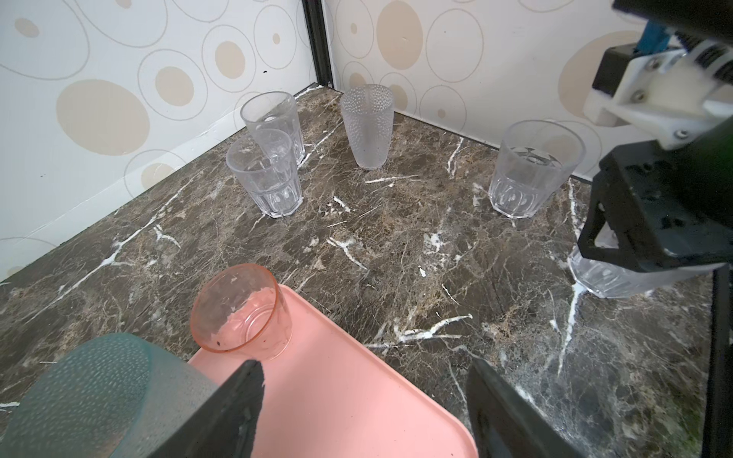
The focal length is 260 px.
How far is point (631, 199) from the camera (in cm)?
14.3
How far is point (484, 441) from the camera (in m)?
0.082
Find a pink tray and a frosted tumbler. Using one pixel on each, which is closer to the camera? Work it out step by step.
Pink tray: at (342, 407), depth ≈ 23.6 cm
Frosted tumbler: at (367, 102), depth ≈ 38.9 cm
Depths: 23.6 < 38.9
Closer: pink tray
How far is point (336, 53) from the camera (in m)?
0.610
